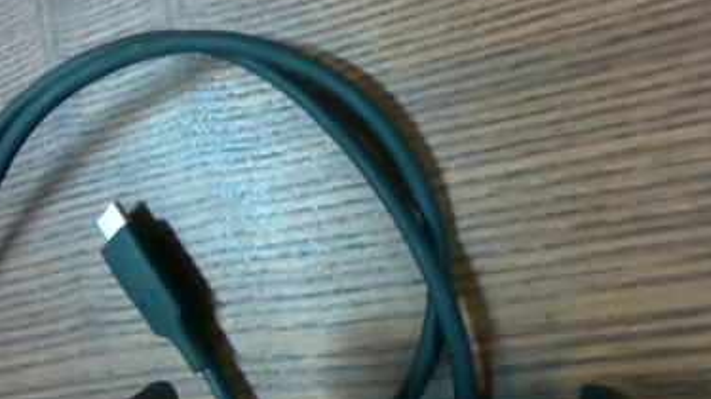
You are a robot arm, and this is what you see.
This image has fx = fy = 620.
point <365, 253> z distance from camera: 12.2 centimetres
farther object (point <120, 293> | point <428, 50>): point <120, 293>
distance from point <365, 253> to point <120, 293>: 6.1 centimetres
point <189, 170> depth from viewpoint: 13.8 centimetres
